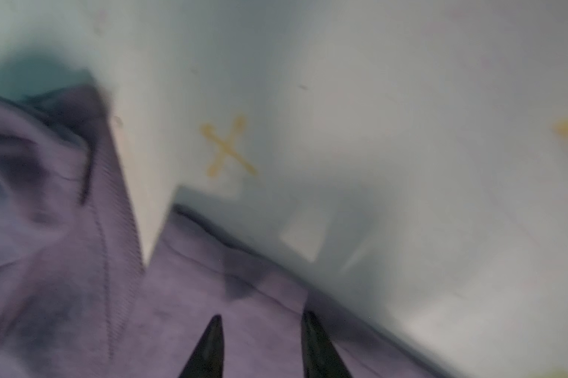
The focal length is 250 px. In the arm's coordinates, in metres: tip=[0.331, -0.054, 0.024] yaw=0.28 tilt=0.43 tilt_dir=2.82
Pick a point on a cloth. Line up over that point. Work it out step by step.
Cloth: pixel (34, 310)
Where the gripper would land: (263, 305)
Gap right in the image: about -0.119 m
Gap up in the image: about -0.020 m
Image right, in the arm's axes = (cos(yaw), sin(yaw)) = (cos(0.28), sin(0.28)) = (0.961, 0.276)
Image up, in the arm's axes = (-sin(yaw), cos(yaw)) = (-0.276, 0.961)
Move = gap right * image right + gap up * image up = -0.119 * (0.961, 0.276) + (-0.020) * (-0.276, 0.961) = (-0.109, -0.052) m
Goal = tip + move = (0.331, -0.054) + (-0.109, -0.052) = (0.222, -0.106) m
Length of the move = sqrt((-0.109)^2 + (-0.052)^2) = 0.121 m
Lined up before moving (within 0.02 m)? 0.121 >= 0.02, so no
